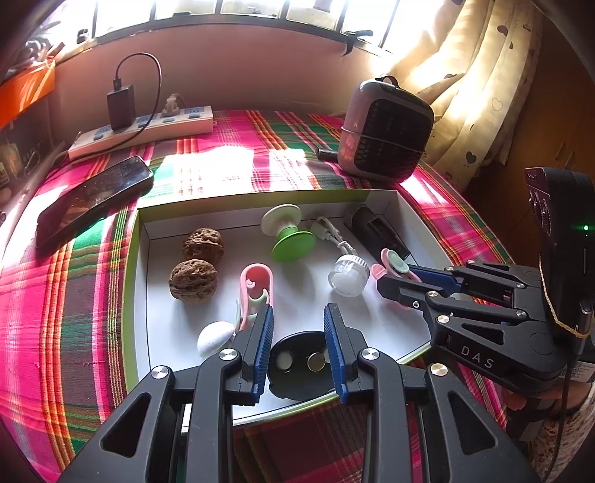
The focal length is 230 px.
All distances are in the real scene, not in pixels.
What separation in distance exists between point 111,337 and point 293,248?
0.486 feet

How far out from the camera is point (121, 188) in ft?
0.582

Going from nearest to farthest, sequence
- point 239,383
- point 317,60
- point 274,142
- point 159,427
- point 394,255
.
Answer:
point 159,427 < point 239,383 < point 394,255 < point 274,142 < point 317,60

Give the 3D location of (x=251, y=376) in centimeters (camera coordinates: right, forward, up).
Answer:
(-1.6, 7.1, -4.3)

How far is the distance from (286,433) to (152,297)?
0.406ft

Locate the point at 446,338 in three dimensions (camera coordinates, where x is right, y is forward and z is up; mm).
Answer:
(79, 97, -46)

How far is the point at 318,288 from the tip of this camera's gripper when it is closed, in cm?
4.3

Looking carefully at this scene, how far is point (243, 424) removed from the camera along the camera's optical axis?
0.075 m

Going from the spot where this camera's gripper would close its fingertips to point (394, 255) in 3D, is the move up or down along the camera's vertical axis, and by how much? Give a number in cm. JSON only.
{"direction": "up", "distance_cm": 3.3}

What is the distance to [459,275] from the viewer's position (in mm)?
143

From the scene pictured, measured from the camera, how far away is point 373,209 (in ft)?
0.763

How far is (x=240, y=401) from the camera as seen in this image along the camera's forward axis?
0.066 meters

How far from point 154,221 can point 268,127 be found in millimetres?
280

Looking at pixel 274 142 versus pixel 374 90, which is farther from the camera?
pixel 274 142

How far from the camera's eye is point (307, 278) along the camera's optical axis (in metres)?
0.173

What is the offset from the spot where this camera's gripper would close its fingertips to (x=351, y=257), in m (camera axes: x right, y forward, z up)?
(0.039, 0.029, 0.031)

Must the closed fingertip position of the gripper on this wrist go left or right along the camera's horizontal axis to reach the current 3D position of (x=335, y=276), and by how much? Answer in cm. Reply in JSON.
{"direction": "right", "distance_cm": 2.7}

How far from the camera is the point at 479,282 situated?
130 millimetres

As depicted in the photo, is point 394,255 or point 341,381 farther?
point 394,255

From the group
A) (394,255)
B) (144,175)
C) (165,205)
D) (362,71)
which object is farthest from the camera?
(362,71)

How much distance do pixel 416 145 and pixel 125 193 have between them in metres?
0.342

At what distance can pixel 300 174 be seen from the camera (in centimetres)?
26.3

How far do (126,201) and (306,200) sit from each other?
18.3 centimetres

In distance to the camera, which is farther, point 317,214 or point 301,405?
point 317,214

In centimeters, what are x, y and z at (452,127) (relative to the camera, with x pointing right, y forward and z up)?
(50.0, 53.4, 40.4)

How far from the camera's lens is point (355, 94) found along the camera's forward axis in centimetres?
21.7

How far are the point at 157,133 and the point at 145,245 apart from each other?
0.223m
